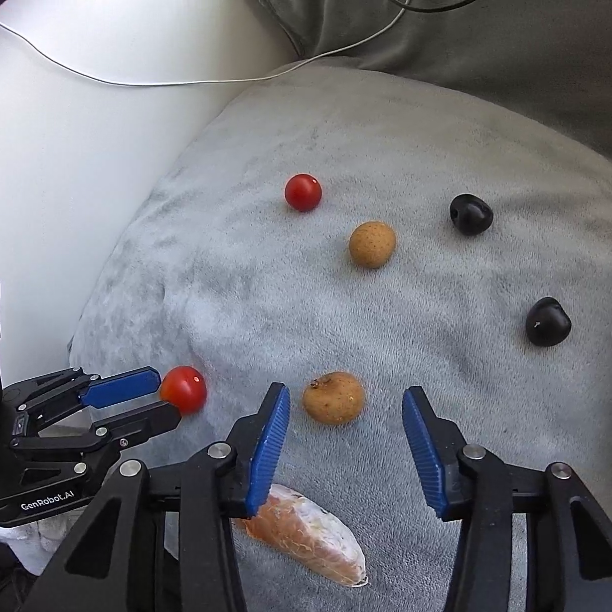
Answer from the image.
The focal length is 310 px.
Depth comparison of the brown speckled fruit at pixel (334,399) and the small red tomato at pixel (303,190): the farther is the small red tomato.
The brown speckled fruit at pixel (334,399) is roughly 1.1 inches across.
